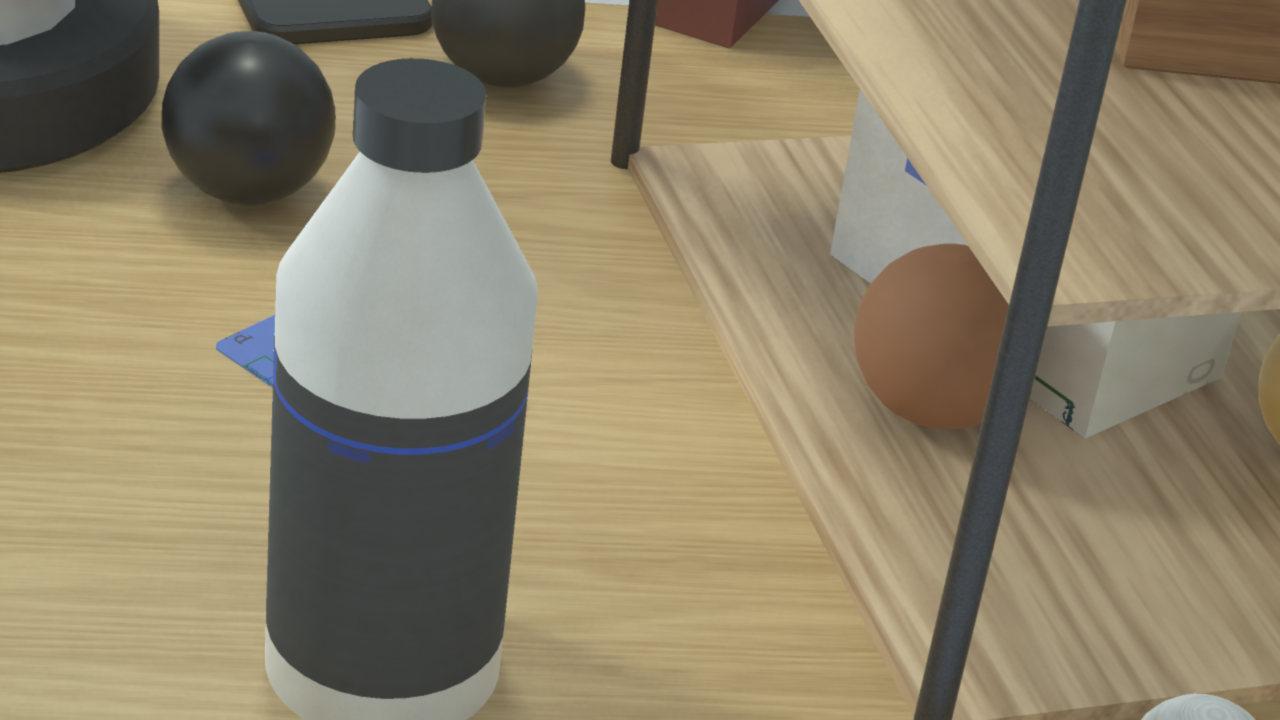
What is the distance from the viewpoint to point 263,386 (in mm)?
772

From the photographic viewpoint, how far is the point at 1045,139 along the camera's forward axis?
2.166 feet

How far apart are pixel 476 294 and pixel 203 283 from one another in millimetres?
249

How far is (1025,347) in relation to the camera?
1.948 feet

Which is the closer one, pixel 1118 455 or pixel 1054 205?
pixel 1054 205

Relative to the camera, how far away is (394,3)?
0.968m

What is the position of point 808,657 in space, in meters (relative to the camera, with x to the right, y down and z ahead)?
(0.046, 0.082, 0.697)

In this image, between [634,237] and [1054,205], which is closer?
[1054,205]

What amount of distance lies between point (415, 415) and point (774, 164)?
337 mm

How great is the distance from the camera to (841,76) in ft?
3.202

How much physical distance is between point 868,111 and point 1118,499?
15.3cm

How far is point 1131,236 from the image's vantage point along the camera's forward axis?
62.5 cm

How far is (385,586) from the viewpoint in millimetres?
622

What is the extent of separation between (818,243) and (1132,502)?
0.516 feet

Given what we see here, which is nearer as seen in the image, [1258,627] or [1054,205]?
[1054,205]

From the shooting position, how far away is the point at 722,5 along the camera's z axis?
3.200ft

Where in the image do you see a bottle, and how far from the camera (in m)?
[398,417], 0.592 m

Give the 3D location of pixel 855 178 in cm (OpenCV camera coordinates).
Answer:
(7.1, -6.0, 83.4)
